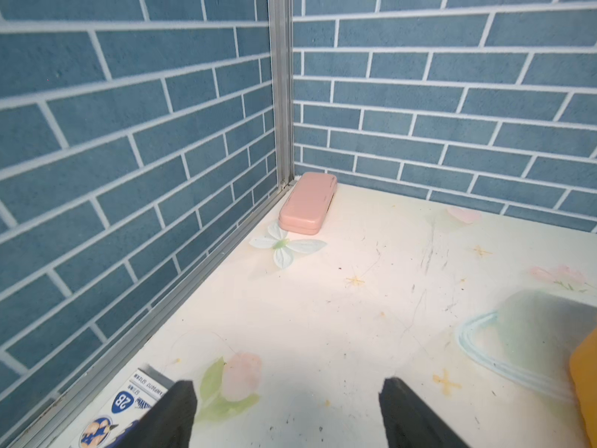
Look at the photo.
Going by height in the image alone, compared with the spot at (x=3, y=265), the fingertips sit lower.
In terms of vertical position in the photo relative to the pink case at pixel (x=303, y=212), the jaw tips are further down.
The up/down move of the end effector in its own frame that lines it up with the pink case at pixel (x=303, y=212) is 6.3 centimeters down.
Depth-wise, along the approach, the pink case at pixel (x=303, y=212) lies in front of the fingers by 31.4 centimeters.
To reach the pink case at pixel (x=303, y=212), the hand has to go right.
